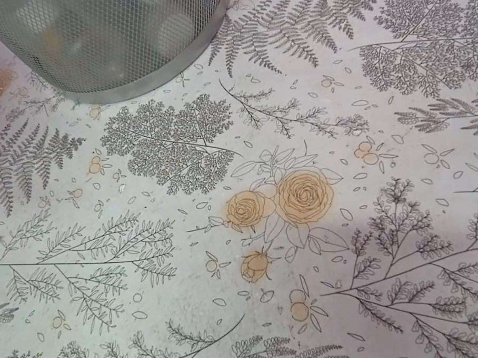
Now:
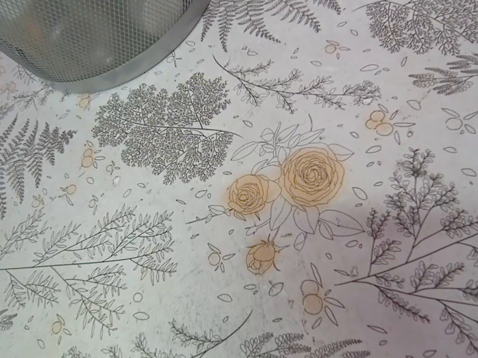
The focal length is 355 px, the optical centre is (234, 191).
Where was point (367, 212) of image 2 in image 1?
[352, 231]
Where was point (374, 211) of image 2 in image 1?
[358, 231]
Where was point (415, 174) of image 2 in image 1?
[395, 201]
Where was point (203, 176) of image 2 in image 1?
[204, 189]
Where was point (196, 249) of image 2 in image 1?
[195, 256]
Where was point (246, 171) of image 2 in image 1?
[244, 187]
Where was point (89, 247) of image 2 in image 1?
[93, 248]
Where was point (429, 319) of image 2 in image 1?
[402, 330]
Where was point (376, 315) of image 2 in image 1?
[355, 324]
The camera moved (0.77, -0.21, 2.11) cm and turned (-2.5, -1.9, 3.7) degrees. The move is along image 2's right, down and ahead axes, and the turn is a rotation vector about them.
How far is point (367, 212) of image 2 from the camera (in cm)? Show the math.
Match in image 1: (352, 231)
Lens distortion: small
Corrected for the turn = (352, 231) rotated by (2.5, 1.9, -3.7) degrees = (367, 208)
Parallax in y = 208 − 212 = -4 px, too small to triangulate
Depth by eye ≈ 20.0 cm
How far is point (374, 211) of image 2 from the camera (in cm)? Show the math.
Match in image 1: (358, 231)
Lens distortion: small
Corrected for the turn = (358, 231) rotated by (2.5, 1.9, -3.7) degrees = (373, 207)
Parallax in y = 207 − 211 = -4 px, too small to triangulate
Depth by eye ≈ 19.9 cm
